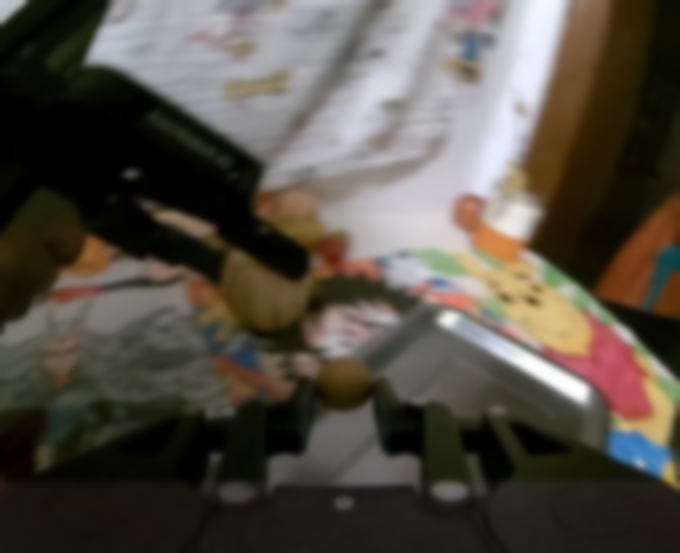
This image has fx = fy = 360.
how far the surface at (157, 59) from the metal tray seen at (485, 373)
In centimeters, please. Somewhere around 40.6 cm.
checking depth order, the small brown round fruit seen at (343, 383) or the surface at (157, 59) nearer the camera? Looks like the small brown round fruit seen at (343, 383).
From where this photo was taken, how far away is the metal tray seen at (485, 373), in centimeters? Close to 27.6 cm.
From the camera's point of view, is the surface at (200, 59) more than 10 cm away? yes
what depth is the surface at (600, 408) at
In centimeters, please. Roughly 23.0 cm from the viewpoint.
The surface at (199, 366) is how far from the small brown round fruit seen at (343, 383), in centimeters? About 13.9 cm apart.
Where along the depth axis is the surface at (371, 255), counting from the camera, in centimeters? I'd estimate 41.8 cm.
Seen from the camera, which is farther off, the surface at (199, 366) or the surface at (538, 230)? It's the surface at (538, 230).
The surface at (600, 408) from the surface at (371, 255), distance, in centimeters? About 29.2 cm.
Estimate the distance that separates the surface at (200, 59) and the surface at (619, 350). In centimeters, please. Best guess: 58.3 cm.
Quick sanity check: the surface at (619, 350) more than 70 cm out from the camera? no
